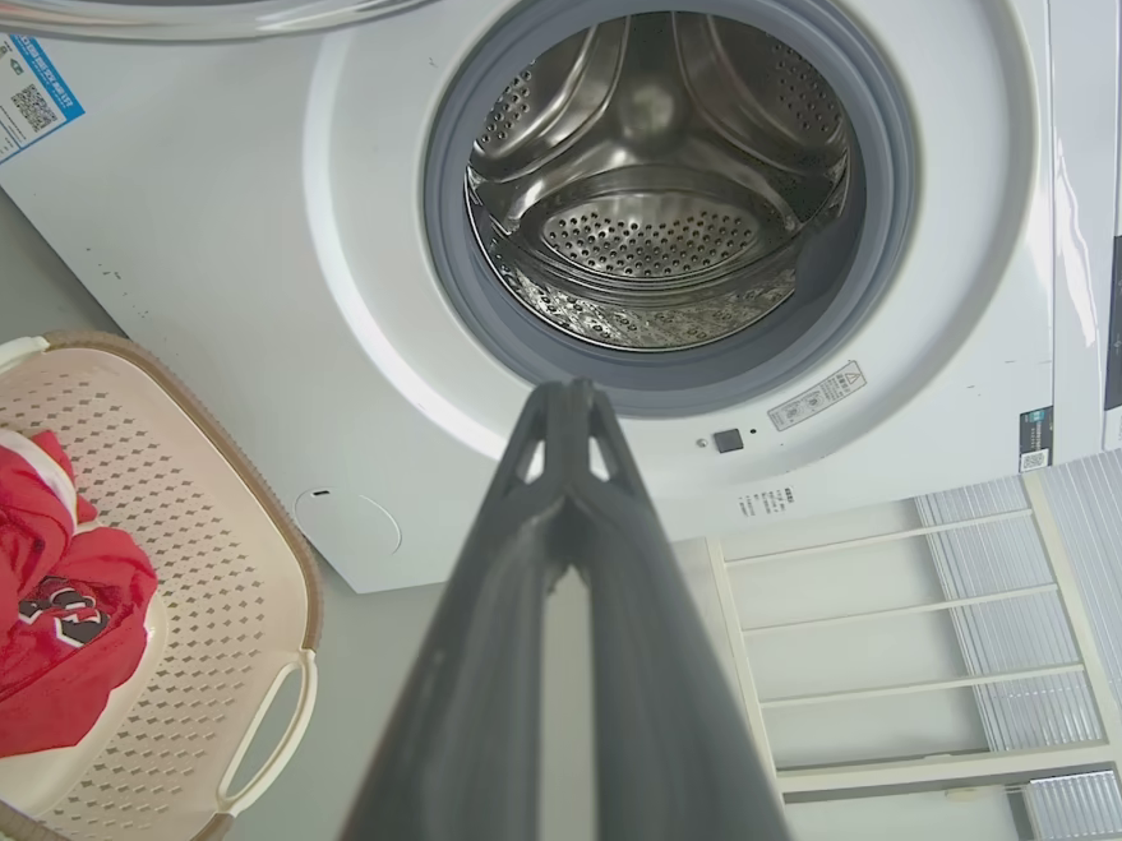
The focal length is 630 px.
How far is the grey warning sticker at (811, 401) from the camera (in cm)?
51.3
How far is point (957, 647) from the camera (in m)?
1.849
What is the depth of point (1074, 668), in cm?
174.2
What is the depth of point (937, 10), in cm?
35.6
